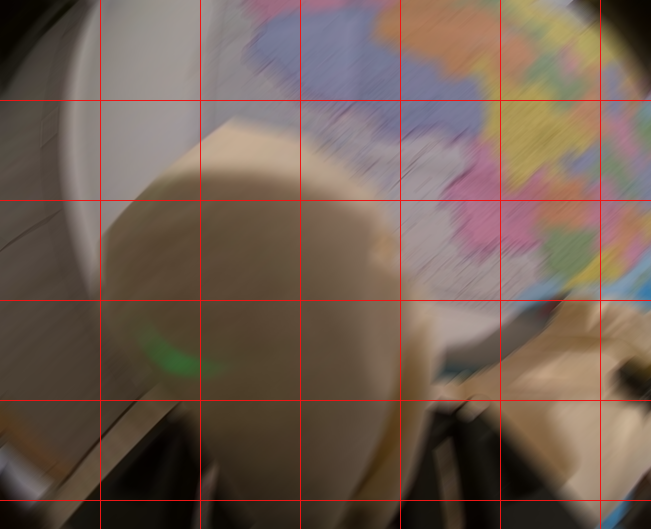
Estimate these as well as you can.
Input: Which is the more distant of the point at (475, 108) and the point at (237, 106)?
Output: point at (237, 106)
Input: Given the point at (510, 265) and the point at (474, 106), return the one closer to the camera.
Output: point at (474, 106)
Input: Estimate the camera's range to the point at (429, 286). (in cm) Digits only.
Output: 28.7
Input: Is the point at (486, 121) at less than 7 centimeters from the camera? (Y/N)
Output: N
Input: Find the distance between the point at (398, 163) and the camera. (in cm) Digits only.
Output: 23.3
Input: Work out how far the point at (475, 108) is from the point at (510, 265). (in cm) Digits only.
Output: 17.6
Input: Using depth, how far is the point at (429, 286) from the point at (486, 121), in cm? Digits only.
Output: 20.2
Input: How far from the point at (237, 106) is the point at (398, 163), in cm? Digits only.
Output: 21.1
